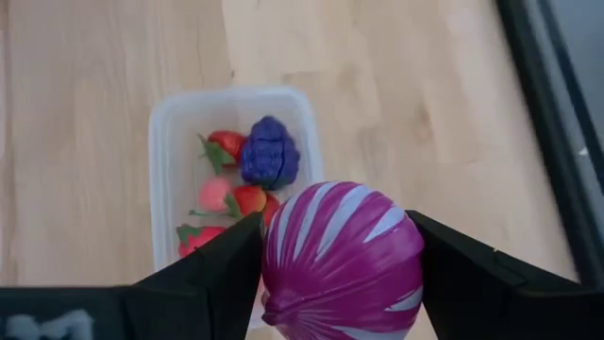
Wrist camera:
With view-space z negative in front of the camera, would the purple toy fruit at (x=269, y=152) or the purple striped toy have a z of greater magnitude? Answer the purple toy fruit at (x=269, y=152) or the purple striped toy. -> the purple toy fruit
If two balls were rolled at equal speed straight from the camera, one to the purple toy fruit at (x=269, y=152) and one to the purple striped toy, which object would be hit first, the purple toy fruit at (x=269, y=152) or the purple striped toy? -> the purple striped toy
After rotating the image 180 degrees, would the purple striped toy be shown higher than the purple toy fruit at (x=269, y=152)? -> yes
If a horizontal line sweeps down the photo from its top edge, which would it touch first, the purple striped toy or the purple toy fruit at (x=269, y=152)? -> the purple toy fruit
